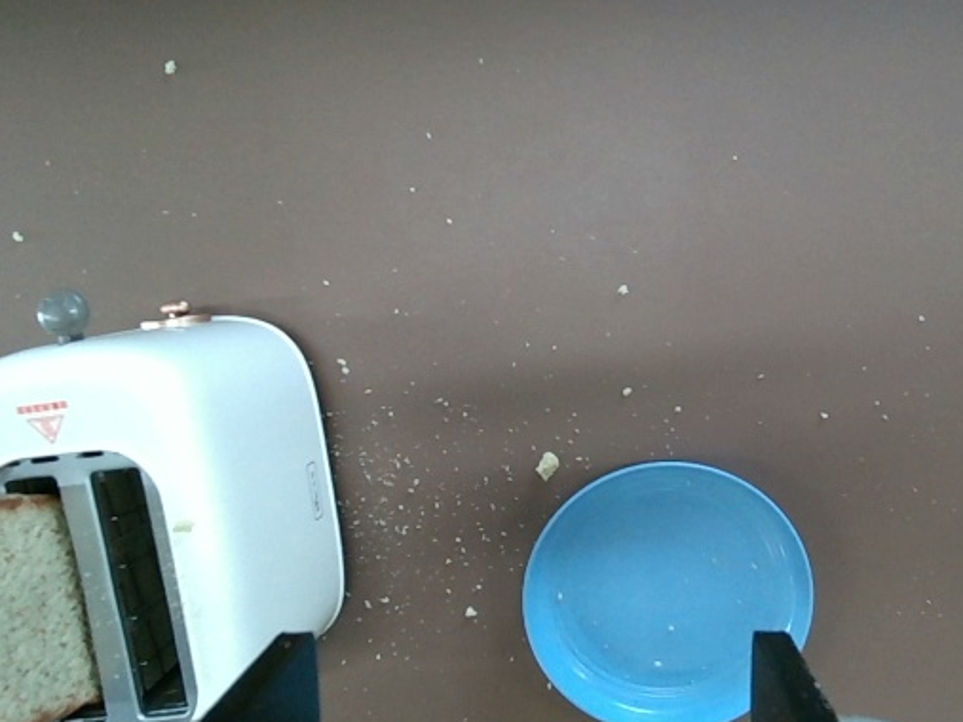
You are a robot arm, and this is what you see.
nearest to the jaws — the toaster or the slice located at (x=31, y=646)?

The toaster.

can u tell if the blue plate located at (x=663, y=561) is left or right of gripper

Right.

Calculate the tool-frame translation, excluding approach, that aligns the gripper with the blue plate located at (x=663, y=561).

Right 0.066 metres, down 0.103 metres.

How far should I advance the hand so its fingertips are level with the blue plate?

0.344 metres.

